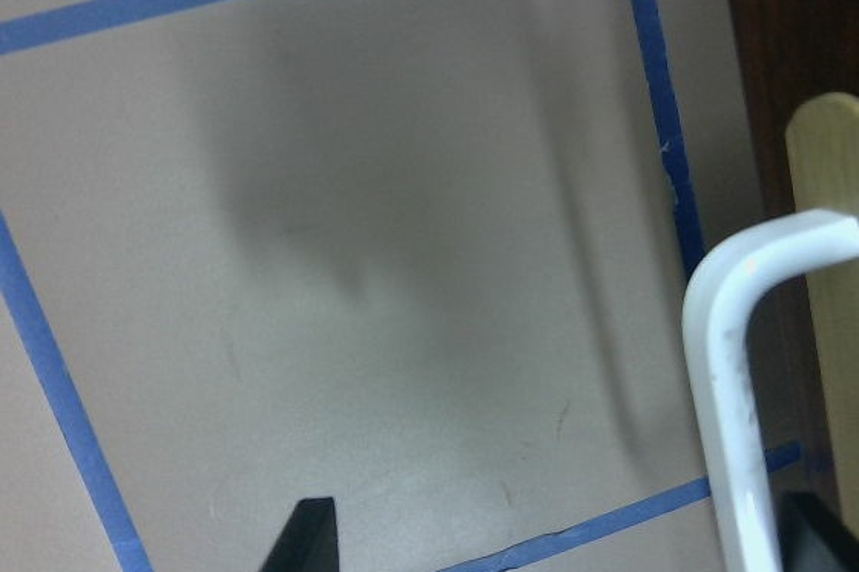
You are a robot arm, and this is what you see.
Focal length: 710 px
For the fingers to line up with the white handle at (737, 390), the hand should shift 4.5 cm to the right.
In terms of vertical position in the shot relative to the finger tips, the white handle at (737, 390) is further up.
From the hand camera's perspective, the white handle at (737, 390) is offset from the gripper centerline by 2.4 cm up.
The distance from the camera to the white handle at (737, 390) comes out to 16.8 cm.
